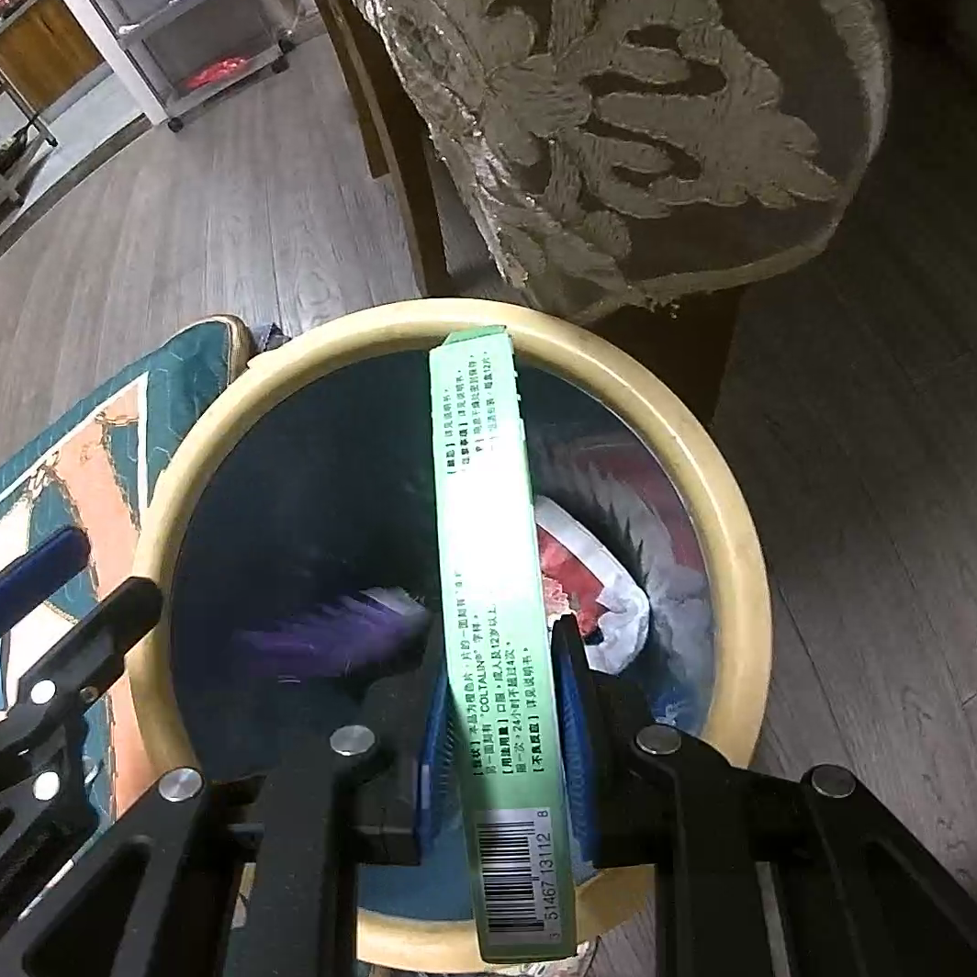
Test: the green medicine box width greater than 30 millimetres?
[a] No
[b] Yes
a
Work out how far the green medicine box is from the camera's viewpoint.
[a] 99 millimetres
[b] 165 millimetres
a
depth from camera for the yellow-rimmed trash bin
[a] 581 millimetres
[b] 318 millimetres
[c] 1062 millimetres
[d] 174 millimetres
d
